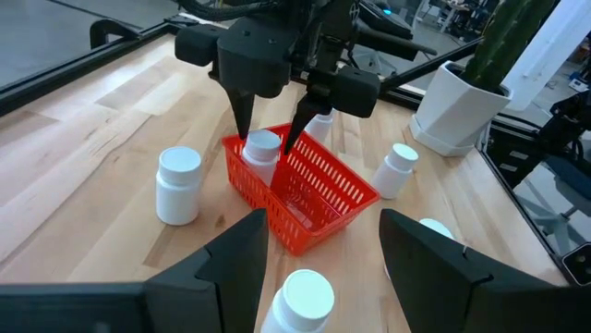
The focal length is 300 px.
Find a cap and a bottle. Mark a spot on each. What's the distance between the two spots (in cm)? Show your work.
Cap: pixel (179, 160), depth ~ 26.1 cm
Bottle: pixel (302, 303), depth ~ 19.2 cm
Offset in the image plane ~ 14.2 cm
Depth offset = 26.1 - 19.2 = 6.9 cm
Total distance = sqrt(offset in the image plane**2 + depth offset**2) = sqrt(14.2**2 + 6.9**2) = 15.8 cm
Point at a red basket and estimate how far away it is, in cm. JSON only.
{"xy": [319, 194], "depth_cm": 37.9}
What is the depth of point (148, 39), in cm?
59.8
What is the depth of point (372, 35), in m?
1.017
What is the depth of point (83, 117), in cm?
37.6
